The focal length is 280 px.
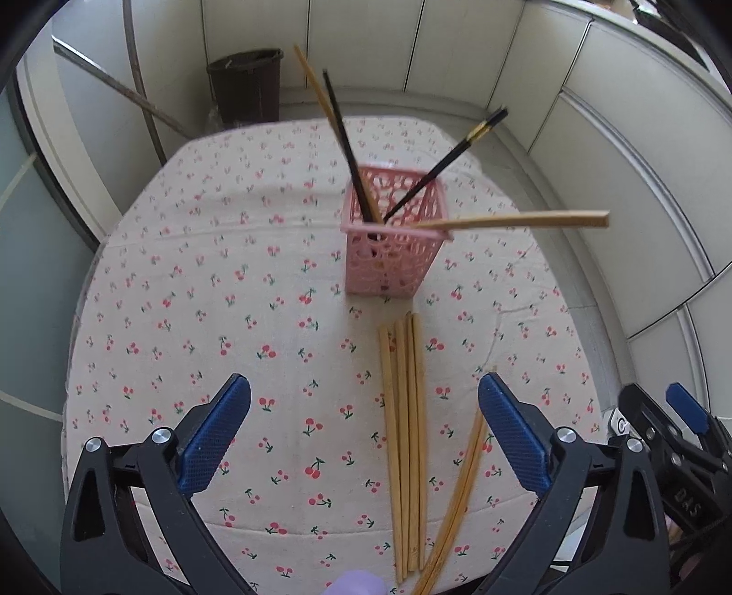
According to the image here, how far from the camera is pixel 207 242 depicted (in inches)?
11.02

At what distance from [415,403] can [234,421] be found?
165mm

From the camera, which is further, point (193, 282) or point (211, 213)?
point (211, 213)

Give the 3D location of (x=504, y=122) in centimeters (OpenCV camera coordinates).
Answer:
(58.3, -73.7, 90.9)

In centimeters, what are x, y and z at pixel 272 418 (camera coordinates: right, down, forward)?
(-7.6, 9.7, 20.7)

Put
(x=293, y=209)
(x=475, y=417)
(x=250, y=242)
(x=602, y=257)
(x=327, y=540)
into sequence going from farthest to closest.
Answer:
1. (x=602, y=257)
2. (x=293, y=209)
3. (x=250, y=242)
4. (x=475, y=417)
5. (x=327, y=540)

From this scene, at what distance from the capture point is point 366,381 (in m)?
0.232

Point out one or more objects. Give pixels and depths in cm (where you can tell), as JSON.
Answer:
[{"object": "cherry-print tablecloth", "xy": [228, 298], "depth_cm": 25.2}, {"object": "metal pole", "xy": [137, 99]}, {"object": "pink perforated basket", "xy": [389, 256], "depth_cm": 21.0}, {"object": "dark waste bin", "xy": [247, 87], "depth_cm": 61.9}]

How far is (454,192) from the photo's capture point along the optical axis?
354mm

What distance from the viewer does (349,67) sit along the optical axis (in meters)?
0.822

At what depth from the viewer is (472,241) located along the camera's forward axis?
1.051 ft

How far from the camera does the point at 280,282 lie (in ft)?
0.875

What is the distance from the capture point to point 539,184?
0.823 meters

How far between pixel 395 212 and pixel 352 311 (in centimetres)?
9.8

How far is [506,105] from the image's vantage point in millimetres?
859

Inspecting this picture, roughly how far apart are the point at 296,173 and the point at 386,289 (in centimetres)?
20.5

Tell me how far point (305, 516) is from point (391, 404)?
0.120m

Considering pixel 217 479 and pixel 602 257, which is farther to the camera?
pixel 602 257
